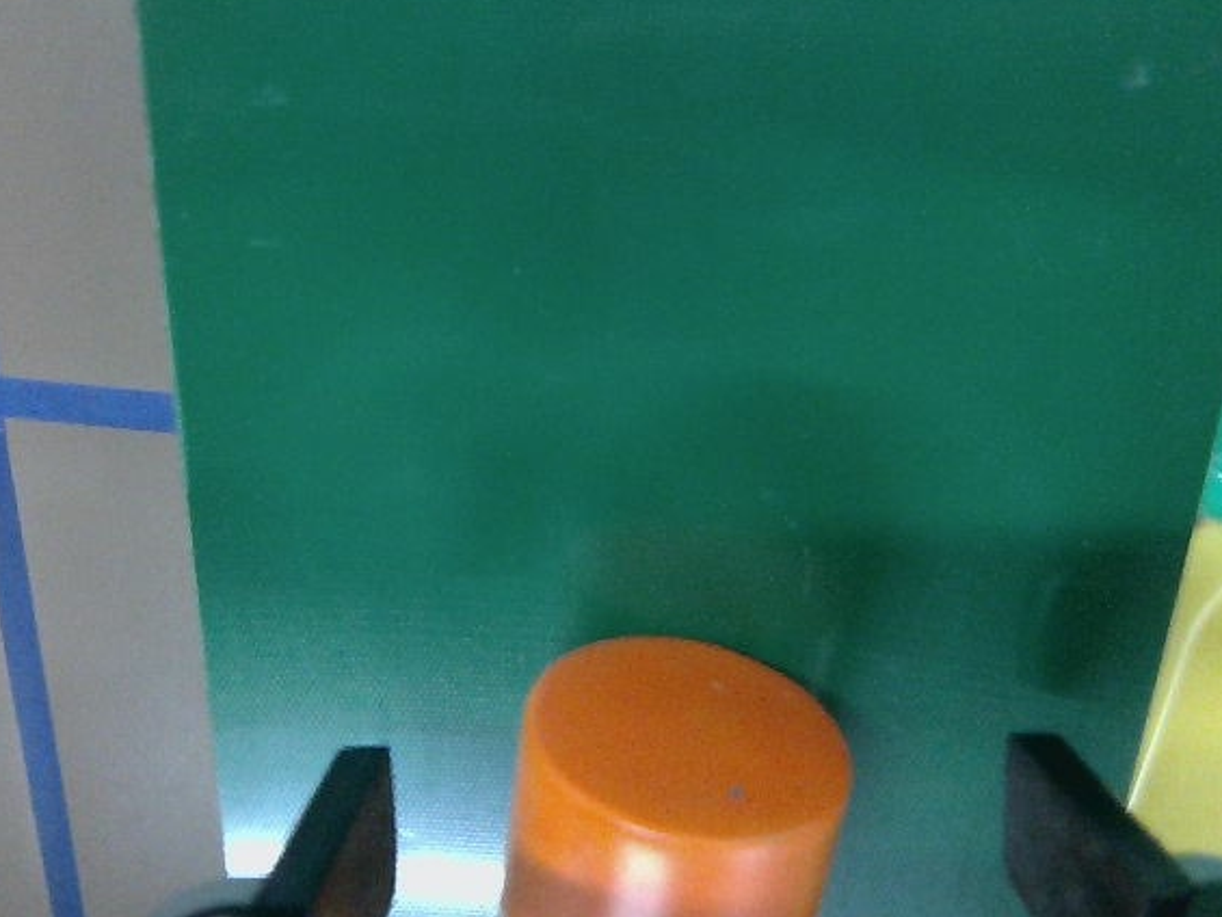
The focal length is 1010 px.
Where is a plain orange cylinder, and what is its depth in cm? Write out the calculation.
Position in the image: (684, 788)
Opposite edges: (517, 778), (851, 778)
Size in pixels = 851 - 517 = 334 px
Real size ≈ 4.5 cm
Depth = focal length × real size / size in pixels = 1010 × 4.5 / 334 = 13.6 cm
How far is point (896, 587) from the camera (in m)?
0.149
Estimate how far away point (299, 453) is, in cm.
15.1
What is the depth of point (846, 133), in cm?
13.0
